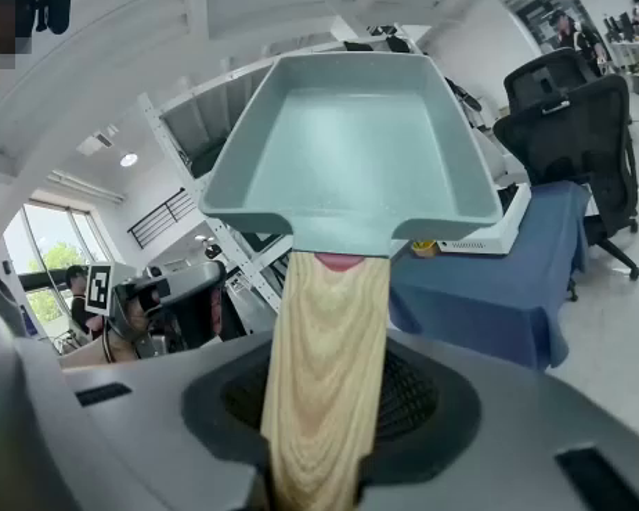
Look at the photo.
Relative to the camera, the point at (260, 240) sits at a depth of 100.7 cm.
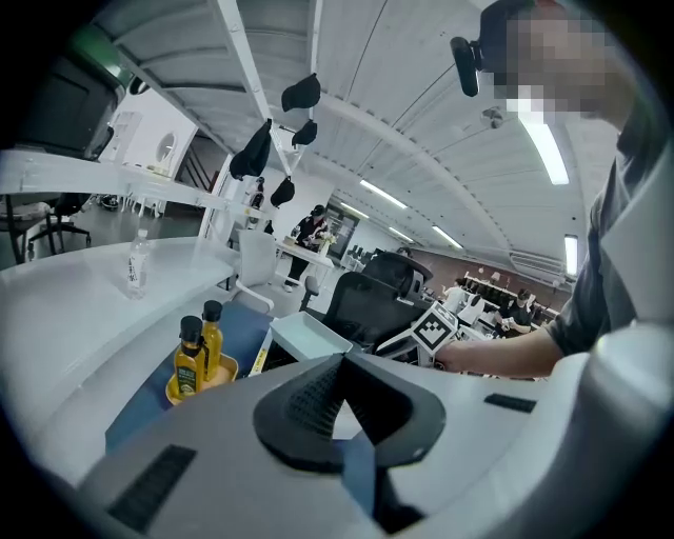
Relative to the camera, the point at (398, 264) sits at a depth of 62.0 cm.
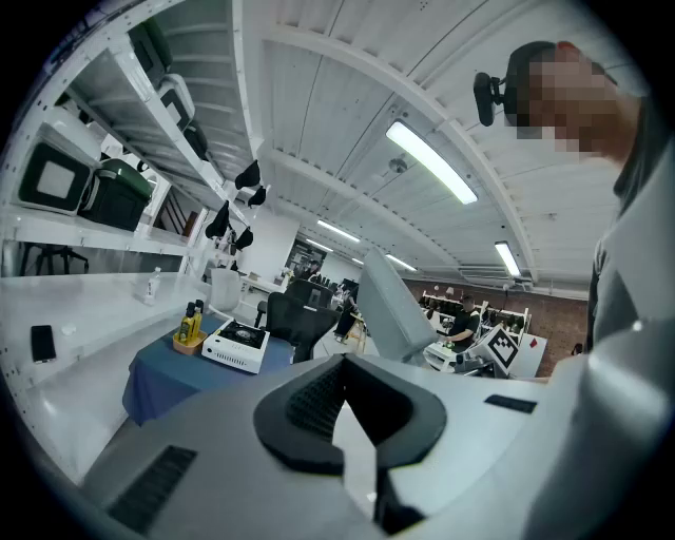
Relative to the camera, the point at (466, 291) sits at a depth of 369.4 cm.
